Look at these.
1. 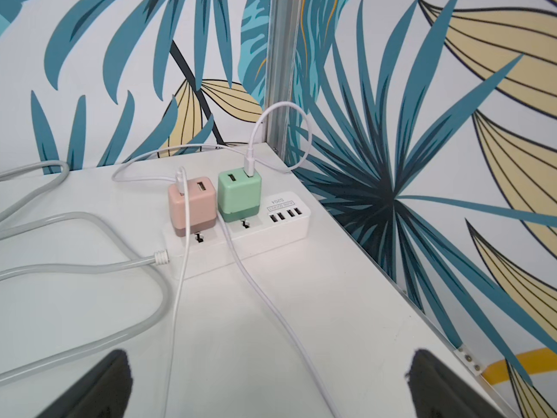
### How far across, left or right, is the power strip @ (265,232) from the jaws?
The left/right gap between the gripper fingers and the power strip @ (265,232) measures 0.7 centimetres left.

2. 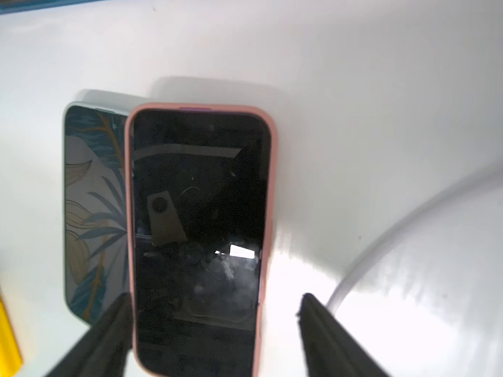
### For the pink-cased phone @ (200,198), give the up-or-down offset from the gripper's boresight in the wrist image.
In the gripper's own frame, the pink-cased phone @ (200,198)'s up/down displacement from the approach line is 2.3 centimetres up.

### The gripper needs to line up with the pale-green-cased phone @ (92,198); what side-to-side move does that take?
Seen from the wrist camera, the pale-green-cased phone @ (92,198) is offset from the fingertips by 8.0 centimetres left.

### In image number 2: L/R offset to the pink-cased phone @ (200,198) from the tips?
The side offset from the fingertips to the pink-cased phone @ (200,198) works out to 0.8 centimetres left.

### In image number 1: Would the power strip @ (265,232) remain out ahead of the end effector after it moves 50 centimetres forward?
No.

